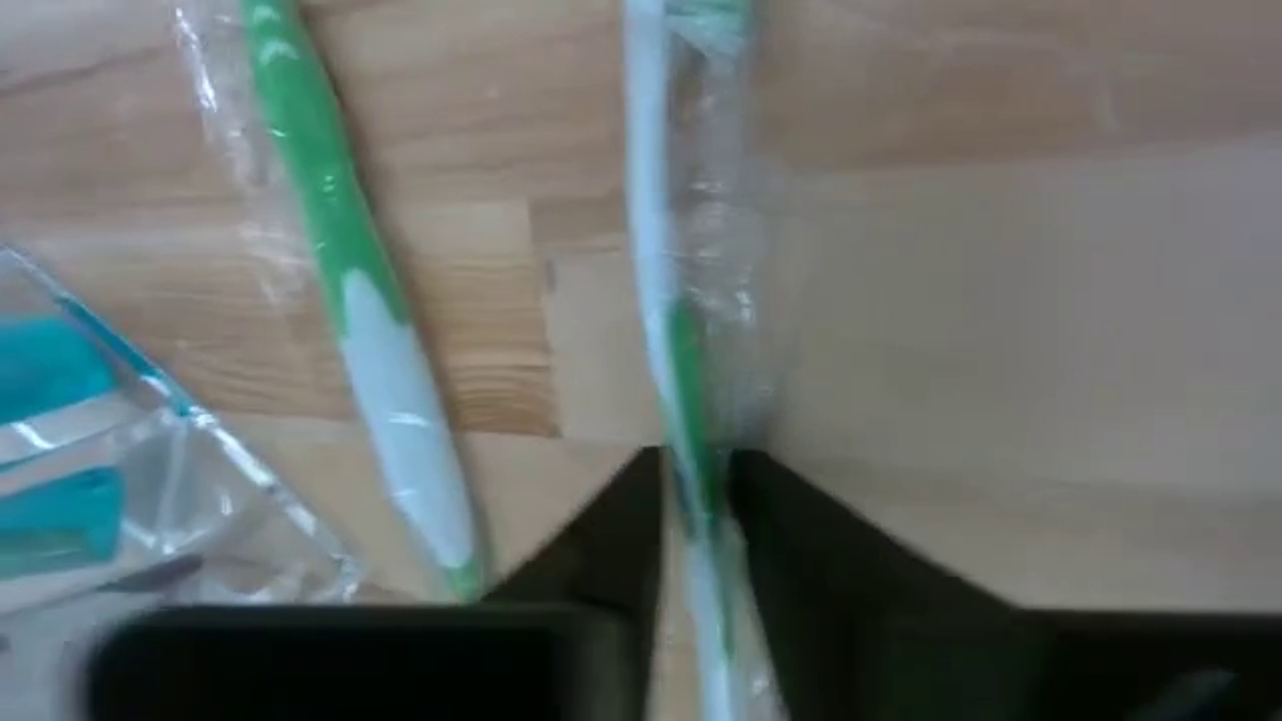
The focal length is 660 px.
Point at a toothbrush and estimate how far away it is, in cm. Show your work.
Pixel: (385, 359)
Opposite edges: (330, 309), (396, 287)
Span in pixels = √((396 - 330)² + (309 - 287)²) = 70 px
Actual span ≈ 1.1 cm
Depth = focal length × actual span / span in pixels = 660 × 1.1 / 70 = 10.4 cm
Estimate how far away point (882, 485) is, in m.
0.092
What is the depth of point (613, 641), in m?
0.047
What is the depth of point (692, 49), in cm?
8.2
